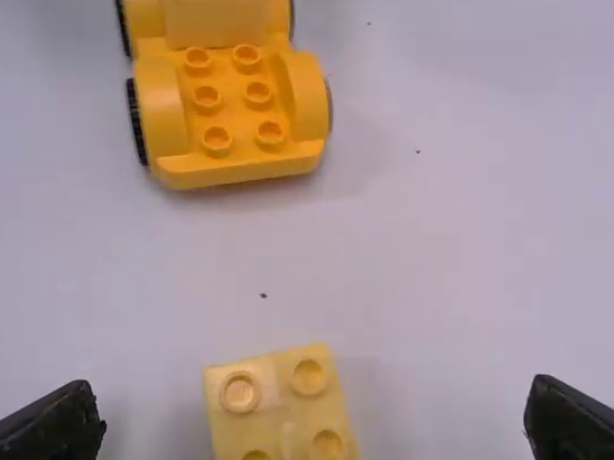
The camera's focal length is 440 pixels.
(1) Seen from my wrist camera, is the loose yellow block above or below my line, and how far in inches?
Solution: down 0.3
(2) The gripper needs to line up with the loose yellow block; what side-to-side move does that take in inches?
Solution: left 0.2
